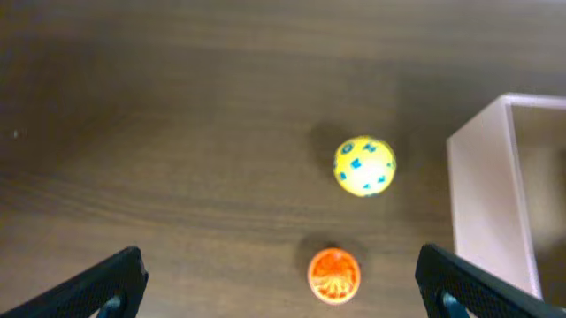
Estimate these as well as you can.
Question: Reading the photo row by row from the top, which of the orange ridged disc @ (334, 275) or the ball @ (364, 157) would you reach first?
Answer: The ball.

Question: If the picture were mirrored top-to-bottom, would the ball @ (364, 157) then sit nearer the top edge than the orange ridged disc @ (334, 275)?
Answer: No.

